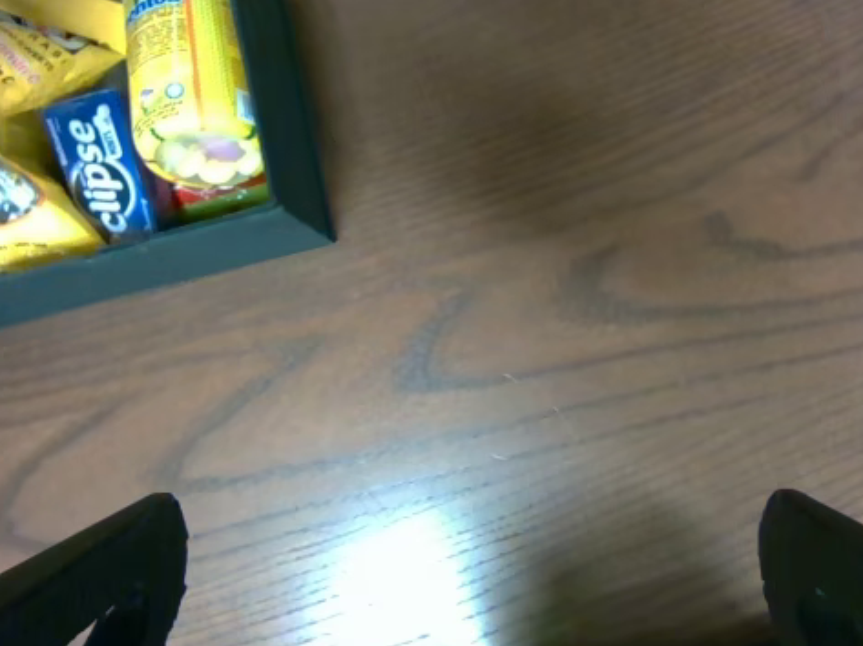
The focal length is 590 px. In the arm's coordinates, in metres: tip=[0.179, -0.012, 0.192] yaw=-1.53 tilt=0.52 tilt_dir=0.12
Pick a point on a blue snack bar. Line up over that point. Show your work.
Blue snack bar: at (88, 121)
Spot straight below the gripper: (486, 426)
Error right in the picture ≈ -0.175 m
Error up in the picture ≈ 0.137 m
Picture right, in the arm's axes = (cos(yaw), sin(yaw)) = (cos(-1.53), sin(-1.53)) = (0.041, -0.999)
Picture up, in the arm's axes = (-sin(yaw), cos(yaw)) = (0.999, 0.041)
Move = error right * picture right + error up * picture up = -0.175 * (0.041, -0.999) + 0.137 * (0.999, 0.041) = (0.130, 0.180) m
Target = tip + move = (0.179, -0.012) + (0.130, 0.180) = (0.309, 0.168) m
Length of the move = sqrt(0.130^2 + 0.180^2) = 0.222 m
Lined up already (within 0.02 m)? 0.222 >= 0.02, so no
